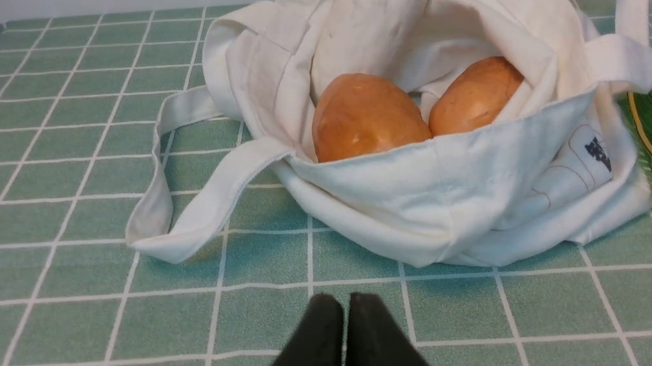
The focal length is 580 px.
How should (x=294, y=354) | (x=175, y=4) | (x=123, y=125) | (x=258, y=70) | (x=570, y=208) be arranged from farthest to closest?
(x=175, y=4)
(x=123, y=125)
(x=258, y=70)
(x=570, y=208)
(x=294, y=354)

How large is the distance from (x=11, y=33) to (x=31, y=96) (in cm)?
10.9

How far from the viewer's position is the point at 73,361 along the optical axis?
0.878 ft

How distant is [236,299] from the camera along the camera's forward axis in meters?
0.291

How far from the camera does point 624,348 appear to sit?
0.866 feet

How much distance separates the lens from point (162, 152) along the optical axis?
38.0 centimetres

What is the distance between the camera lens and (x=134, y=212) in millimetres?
315

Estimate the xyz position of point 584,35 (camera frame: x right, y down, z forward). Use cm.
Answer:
(12.4, -7.1, 28.1)

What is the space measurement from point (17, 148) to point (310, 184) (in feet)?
0.724

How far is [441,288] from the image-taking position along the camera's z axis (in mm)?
292

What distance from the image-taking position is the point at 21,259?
1.032ft

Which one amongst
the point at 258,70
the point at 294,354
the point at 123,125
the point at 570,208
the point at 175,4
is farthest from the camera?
the point at 175,4

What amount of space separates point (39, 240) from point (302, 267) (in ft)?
0.483

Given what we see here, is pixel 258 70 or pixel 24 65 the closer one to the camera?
pixel 258 70

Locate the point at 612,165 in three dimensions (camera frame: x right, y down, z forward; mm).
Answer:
(153, -9, 312)

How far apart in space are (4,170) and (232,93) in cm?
15.8

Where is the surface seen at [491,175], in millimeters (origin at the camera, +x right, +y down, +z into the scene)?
(73, -3, 257)

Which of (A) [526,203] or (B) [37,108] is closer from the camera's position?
(A) [526,203]

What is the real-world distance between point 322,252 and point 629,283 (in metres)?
0.156

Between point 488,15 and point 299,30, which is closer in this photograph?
point 488,15

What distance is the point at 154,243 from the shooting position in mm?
280

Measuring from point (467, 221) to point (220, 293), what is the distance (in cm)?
12.7

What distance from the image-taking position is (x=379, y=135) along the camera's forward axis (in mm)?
290
